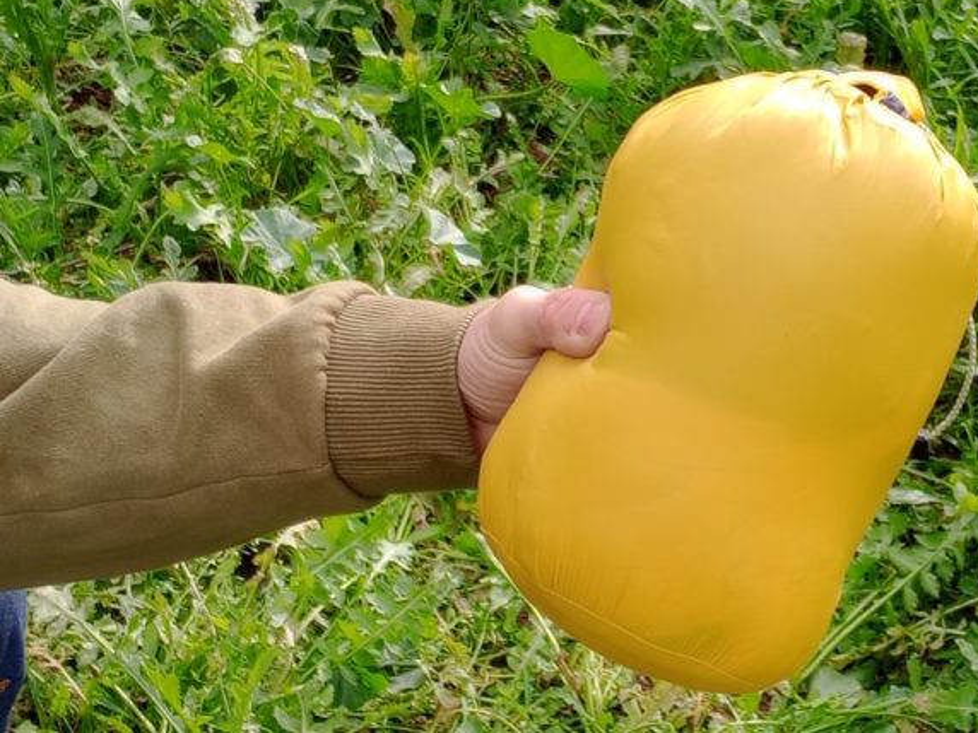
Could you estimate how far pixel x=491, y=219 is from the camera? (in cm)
Close to 186.7 cm.
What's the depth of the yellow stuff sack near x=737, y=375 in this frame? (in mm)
About 1178 mm.
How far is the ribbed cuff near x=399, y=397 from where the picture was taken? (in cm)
Around 130.8 cm.
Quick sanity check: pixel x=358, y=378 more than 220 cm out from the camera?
no
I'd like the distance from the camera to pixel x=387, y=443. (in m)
Estimated at 1.305 m.
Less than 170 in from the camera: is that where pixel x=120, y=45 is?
yes
